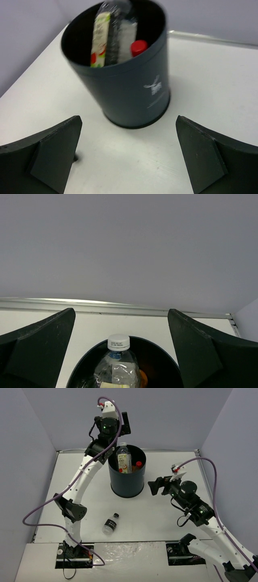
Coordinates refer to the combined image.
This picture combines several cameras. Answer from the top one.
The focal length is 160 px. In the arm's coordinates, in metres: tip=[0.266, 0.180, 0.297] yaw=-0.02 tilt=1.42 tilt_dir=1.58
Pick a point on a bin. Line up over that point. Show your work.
Bin: at (133, 89)
Where the gripper would land: (153, 166)
Gap right in the picture ~ -0.014 m
Gap up in the picture ~ 0.111 m
Picture right, in the arm's axes = (cos(yaw), sin(yaw)) = (cos(-0.02), sin(-0.02)) = (1.000, -0.020)
Picture up, in the arm's axes = (-sin(yaw), cos(yaw)) = (0.020, 1.000)
Move = gap right * picture right + gap up * picture up = -0.014 * (1.000, -0.020) + 0.111 * (0.020, 1.000) = (-0.012, 0.111) m
Goal = tip + move = (0.266, 0.180) + (-0.012, 0.111) = (0.254, 0.291) m
Length of the move = sqrt((-0.012)**2 + 0.111**2) = 0.112 m
Lined up before moving (within 0.02 m)? 0.112 >= 0.02, so no
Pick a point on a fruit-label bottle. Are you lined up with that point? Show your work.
Fruit-label bottle: at (98, 38)
Where the gripper would land: (153, 166)
Gap right in the picture ~ -0.076 m
Gap up in the picture ~ 0.215 m
Picture right, in the arm's axes = (cos(yaw), sin(yaw)) = (cos(-0.02), sin(-0.02)) = (1.000, -0.020)
Picture up, in the arm's axes = (-sin(yaw), cos(yaw)) = (0.020, 1.000)
Move = gap right * picture right + gap up * picture up = -0.076 * (1.000, -0.020) + 0.215 * (0.020, 1.000) = (-0.072, 0.217) m
Goal = tip + move = (0.266, 0.180) + (-0.072, 0.217) = (0.194, 0.397) m
Length of the move = sqrt((-0.072)**2 + 0.217**2) = 0.229 m
Lined up (within 0.02 m)? 0.229 >= 0.02, so no
